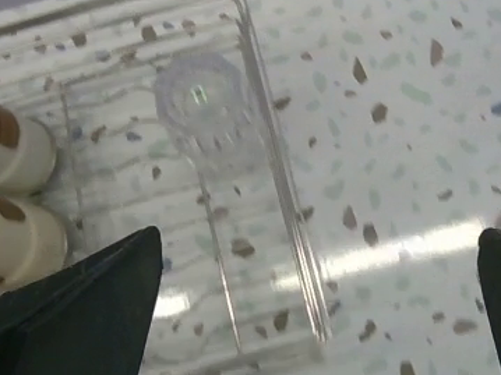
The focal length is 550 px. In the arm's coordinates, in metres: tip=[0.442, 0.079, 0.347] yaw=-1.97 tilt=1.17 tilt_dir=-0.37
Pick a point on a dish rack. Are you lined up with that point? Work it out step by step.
Dish rack: pixel (239, 308)
Where the gripper would land if lowered vertically: (349, 309)
Gap right in the image: about -0.095 m
Gap up in the image: about 0.000 m
Image right, in the arm's axes = (cos(yaw), sin(yaw)) = (cos(-1.97), sin(-1.97)) = (-0.389, -0.921)
Image up, in the arm's axes = (-sin(yaw), cos(yaw)) = (0.921, -0.389)
Move = gap right * image right + gap up * image up = -0.095 * (-0.389, -0.921) + 0.000 * (0.921, -0.389) = (0.037, 0.087) m
Goal = tip + move = (0.442, 0.079) + (0.037, 0.087) = (0.479, 0.166) m
Length of the move = sqrt(0.037^2 + 0.087^2) = 0.095 m
Lined up (within 0.02 m)? 0.095 >= 0.02, so no
